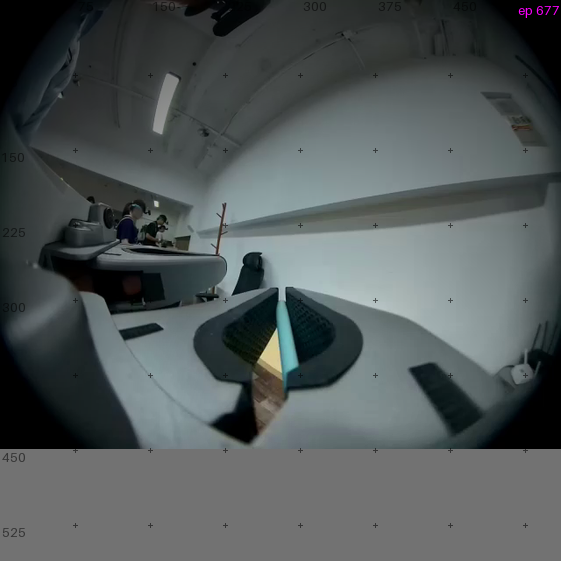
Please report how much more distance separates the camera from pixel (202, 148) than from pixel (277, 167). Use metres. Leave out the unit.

1.28

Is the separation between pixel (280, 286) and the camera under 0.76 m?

no

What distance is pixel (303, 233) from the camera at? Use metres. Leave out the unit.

1.15

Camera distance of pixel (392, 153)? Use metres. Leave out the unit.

0.66

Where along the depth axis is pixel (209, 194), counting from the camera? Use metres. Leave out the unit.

2.87

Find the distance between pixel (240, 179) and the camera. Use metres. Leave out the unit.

1.91

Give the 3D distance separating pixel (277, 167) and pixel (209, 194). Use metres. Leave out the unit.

2.24

